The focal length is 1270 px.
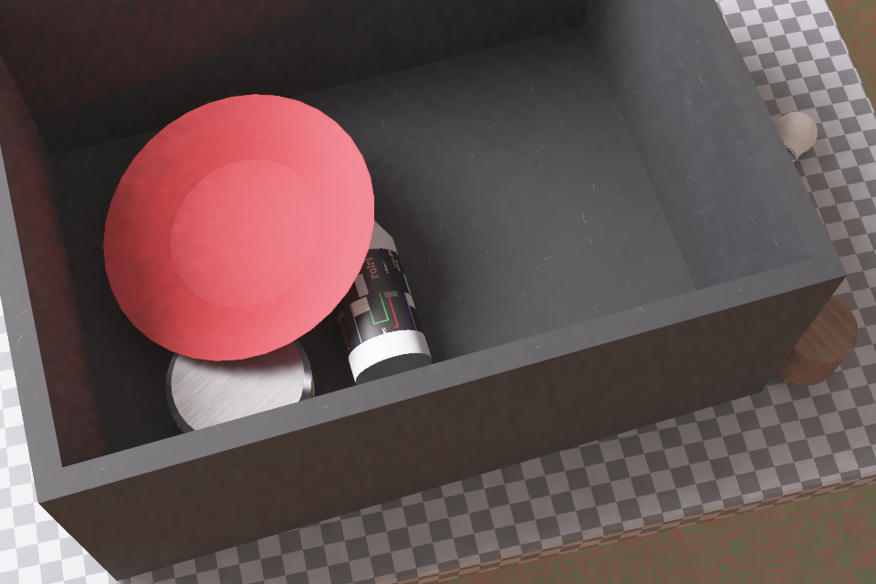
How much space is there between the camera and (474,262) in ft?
2.67

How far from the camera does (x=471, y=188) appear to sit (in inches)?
32.87

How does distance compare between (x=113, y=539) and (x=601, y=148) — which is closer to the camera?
(x=113, y=539)

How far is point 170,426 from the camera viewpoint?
30.05 inches

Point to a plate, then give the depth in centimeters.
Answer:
[238,227], 77.3 centimeters

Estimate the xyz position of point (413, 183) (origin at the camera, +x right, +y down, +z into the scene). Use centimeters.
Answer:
(-1.6, -7.1, 83.5)

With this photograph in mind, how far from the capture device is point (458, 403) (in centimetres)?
62.6

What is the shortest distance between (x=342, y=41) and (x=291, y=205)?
12.4cm

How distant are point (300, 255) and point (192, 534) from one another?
175 mm

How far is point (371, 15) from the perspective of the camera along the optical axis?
0.81 m

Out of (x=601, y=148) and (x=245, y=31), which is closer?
(x=245, y=31)

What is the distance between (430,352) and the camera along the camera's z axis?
786 millimetres

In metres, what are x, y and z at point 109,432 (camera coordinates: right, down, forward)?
(-0.196, 0.084, 0.759)

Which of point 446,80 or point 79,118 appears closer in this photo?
point 79,118

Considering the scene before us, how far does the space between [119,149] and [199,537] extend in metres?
0.28

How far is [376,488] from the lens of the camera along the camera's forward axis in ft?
2.35

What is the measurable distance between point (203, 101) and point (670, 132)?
302 mm

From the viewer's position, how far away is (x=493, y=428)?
0.68 m
